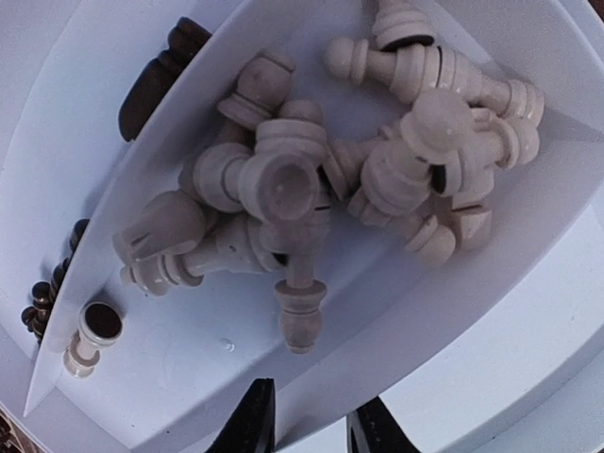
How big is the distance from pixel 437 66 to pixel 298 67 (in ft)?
0.121

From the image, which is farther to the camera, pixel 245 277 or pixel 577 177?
pixel 245 277

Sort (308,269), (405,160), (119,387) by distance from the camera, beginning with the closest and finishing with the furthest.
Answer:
(405,160) < (308,269) < (119,387)

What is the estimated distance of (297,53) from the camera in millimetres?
79

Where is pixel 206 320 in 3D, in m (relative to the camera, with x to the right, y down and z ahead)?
(-0.036, 0.034, 0.106)

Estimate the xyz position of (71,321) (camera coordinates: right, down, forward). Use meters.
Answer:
(-0.091, 0.037, 0.096)

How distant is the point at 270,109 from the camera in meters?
0.074

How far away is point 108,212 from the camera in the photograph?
70mm

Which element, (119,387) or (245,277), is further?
(119,387)

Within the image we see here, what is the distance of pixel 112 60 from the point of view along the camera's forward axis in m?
0.084

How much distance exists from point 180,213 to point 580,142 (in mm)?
110

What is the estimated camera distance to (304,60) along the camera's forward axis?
0.080 metres

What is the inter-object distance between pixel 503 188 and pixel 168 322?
0.402ft

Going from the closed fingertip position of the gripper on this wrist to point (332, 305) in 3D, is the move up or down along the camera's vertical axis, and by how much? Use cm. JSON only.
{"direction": "up", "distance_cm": 2.9}

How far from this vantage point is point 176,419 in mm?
126

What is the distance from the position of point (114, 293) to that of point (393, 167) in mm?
110

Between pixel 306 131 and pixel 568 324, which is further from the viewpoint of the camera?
pixel 568 324

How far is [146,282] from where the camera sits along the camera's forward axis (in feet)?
0.279

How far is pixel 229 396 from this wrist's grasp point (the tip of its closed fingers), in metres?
0.044

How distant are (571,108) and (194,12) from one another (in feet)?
0.369

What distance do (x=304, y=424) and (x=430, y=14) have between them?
0.126 meters

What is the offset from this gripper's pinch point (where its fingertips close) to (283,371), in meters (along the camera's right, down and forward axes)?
(-0.010, -0.001, 0.016)

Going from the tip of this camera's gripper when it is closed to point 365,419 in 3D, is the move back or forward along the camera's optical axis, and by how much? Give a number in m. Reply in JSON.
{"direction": "back", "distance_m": 0.023}

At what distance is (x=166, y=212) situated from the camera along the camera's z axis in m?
0.071

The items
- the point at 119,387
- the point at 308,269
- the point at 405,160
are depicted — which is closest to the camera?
the point at 405,160

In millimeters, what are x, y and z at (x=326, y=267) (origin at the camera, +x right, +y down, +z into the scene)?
(6, 13, 95)

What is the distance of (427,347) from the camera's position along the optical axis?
72 mm
